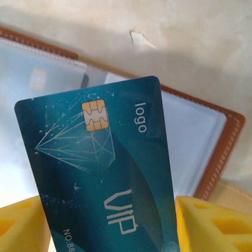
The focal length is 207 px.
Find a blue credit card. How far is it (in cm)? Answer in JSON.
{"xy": [102, 173], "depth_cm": 8.1}
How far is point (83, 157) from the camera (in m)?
0.078
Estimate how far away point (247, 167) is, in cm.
12.8
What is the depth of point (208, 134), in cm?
12.4
